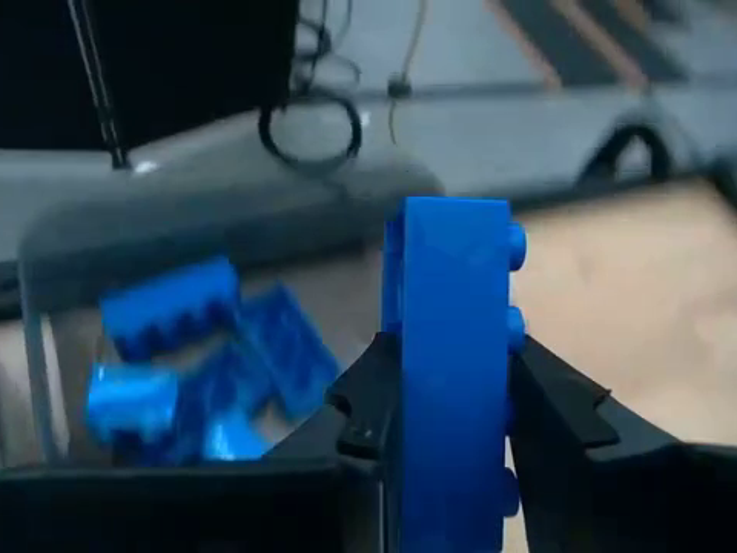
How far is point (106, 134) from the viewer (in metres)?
1.290

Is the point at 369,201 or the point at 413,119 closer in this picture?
the point at 369,201

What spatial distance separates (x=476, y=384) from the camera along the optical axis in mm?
85

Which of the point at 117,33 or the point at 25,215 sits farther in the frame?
the point at 25,215

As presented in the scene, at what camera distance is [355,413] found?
71 mm

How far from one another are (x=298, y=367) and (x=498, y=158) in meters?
1.549

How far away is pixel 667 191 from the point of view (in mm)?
453

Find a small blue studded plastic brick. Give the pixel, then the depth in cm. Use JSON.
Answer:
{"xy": [446, 354], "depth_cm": 8.5}

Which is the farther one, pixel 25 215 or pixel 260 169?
pixel 260 169

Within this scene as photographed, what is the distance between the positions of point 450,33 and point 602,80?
2.296 ft

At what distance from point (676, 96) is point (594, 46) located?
43.6cm

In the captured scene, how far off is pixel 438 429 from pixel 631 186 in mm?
428

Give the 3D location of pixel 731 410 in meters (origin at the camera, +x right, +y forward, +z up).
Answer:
(0.255, 0.329, -0.094)

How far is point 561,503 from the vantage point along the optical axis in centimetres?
6.7

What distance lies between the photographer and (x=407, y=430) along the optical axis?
0.277 feet

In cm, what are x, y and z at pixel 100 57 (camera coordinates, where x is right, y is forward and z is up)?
(-58.8, 112.8, 48.1)

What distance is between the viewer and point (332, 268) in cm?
31.8

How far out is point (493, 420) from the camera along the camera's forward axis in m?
0.084
